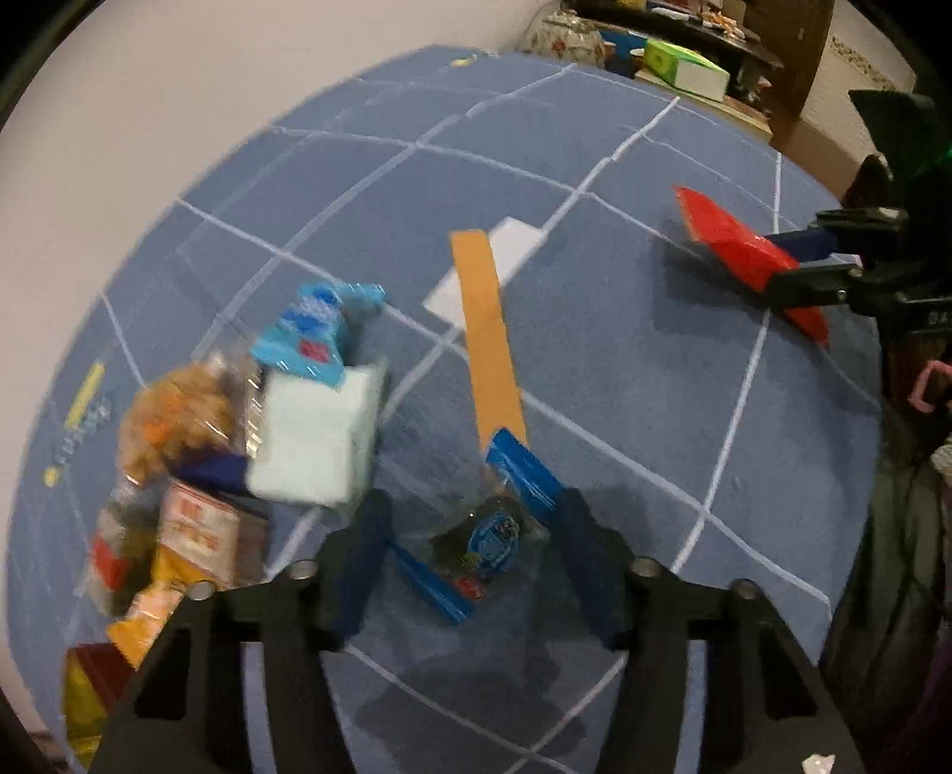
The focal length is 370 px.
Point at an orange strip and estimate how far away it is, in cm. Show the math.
Position in the image: (497, 401)
Endpoints: (466, 342), (506, 335)
Size in the image = sqrt((506 - 466)^2 + (342 - 335)^2) = 41 px
Real size ≈ 1.7 cm
Depth = focal length * real size / size in the image = 370 * 1.7 / 41 = 15.3 cm
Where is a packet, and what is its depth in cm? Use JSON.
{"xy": [312, 334], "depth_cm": 13.0}
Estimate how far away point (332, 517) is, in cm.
12.9
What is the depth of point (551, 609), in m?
0.112
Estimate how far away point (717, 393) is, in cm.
13.5
